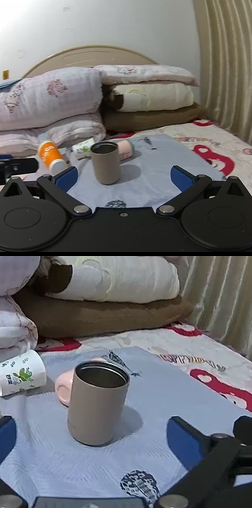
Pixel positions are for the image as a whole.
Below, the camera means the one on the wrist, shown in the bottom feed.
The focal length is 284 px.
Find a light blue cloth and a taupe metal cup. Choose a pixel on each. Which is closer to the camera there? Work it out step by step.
Light blue cloth: pixel (180, 386), depth: about 58.9 cm
Taupe metal cup: pixel (98, 403), depth: about 35.3 cm
Depths: 35.3 < 58.9
Closer: taupe metal cup
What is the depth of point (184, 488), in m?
0.065
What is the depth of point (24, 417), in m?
0.413
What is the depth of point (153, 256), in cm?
84.6
